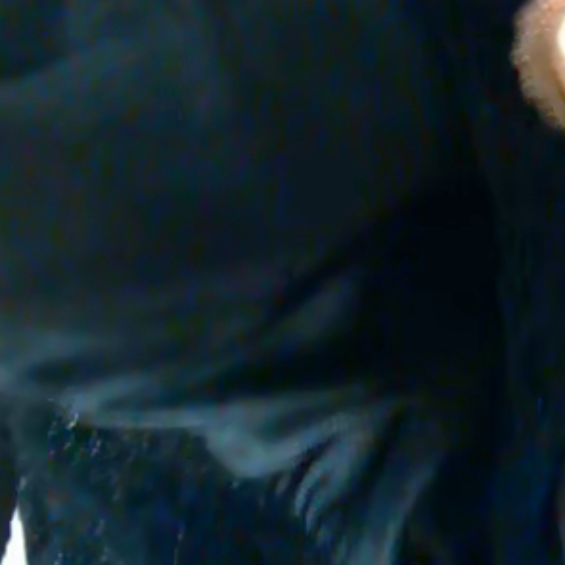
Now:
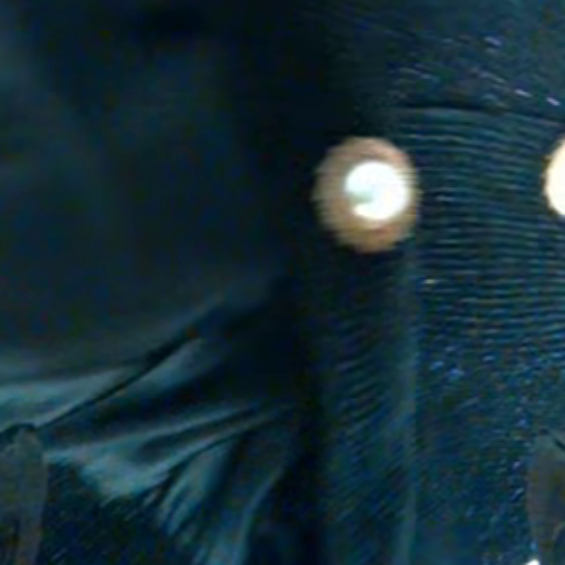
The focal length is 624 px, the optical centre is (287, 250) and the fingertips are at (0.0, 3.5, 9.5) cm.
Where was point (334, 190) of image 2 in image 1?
[543, 48]
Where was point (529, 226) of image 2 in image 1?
out of view
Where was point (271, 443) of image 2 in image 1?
[425, 431]
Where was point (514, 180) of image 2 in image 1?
out of view
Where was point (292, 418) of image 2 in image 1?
[452, 402]
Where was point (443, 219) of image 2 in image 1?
out of view
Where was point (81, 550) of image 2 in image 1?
[207, 534]
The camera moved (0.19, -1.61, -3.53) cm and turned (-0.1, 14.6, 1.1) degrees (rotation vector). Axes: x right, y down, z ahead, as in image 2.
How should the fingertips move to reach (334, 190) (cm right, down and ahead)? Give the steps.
Same point in image 1: (543, 48)
Lens distortion: small
Corrected for the turn = (543, 48) rotated by (0.1, -14.6, -1.1) degrees = (368, 57)
Shift in y = 57 - 190 = -133 px
Pixels from centre = 57 - 250 = -193 px
Depth = (focal length × move down - pixels from centre × move ahead) / shift = (624 × (-1.61) - (-193) × (-3.53)) / (-133) = (-1004.64 - 681.29) / (-133) = -1685.93 / (-133) = 12.7 cm
Right of the camera = (x - centre x) × depth / focal length = (334 - 287) × 12.7 / 624 = 1.0 cm
Down from the camera = (y - centre y) × depth / focal length = (190 - 250) × 12.7 / 624 = -1.2 cm
From the fingertips = (right, down, depth) - fingertips = (1.0, -1.2, 12.7) - (0.0, 3.5, 9.5) = (1.0, -4.7, 3.2) cm
Is that point where the fingertips would close? no
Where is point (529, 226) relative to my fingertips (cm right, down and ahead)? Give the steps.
Same point in image 1: out of view, so can't triangulate
Depth by eye ≈ 16.0 cm
Right of the camera = (x - centre x) × depth / focal length = (529 - 287) × 16.0 / 624 = 6.2 cm
Down from the camera = (y - centre y) × depth / focal length = (226 - 250) × 16.0 / 624 = -0.6 cm
From the fingertips = (right, down, depth) - fingertips = (6.2, -0.6, 16.0) - (0.0, 3.5, 9.5) = (6.2, -4.1, 6.5) cm
Is that point where the fingertips would close? no
